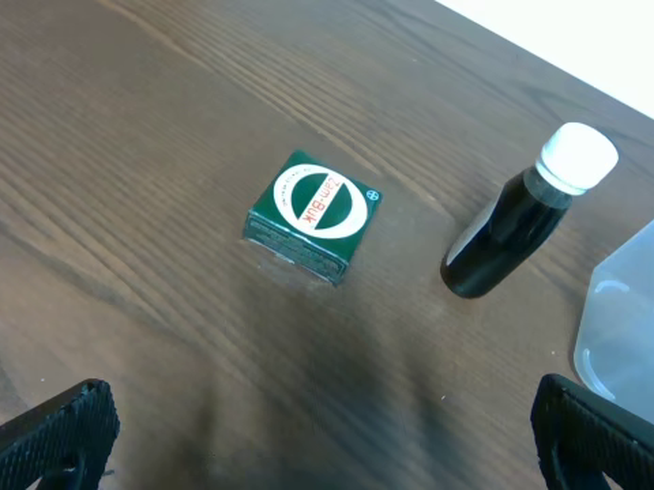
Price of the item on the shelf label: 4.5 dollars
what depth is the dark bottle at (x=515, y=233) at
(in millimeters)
237
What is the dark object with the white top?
It is a small dark bottle with a white cap.
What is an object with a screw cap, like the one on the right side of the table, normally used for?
It is normally used for holding and storing a liquid.
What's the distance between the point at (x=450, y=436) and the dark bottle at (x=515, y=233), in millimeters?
110
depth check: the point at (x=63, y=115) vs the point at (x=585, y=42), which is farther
point at (x=585, y=42)
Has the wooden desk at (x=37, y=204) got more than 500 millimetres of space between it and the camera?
No
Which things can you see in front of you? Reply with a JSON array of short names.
["small green box", "dark bottle with white cap", "translucent plastic container", "wooden table", "black gripper fingers"]
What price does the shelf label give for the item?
The shelf label gives a price of 4.5 dollars.
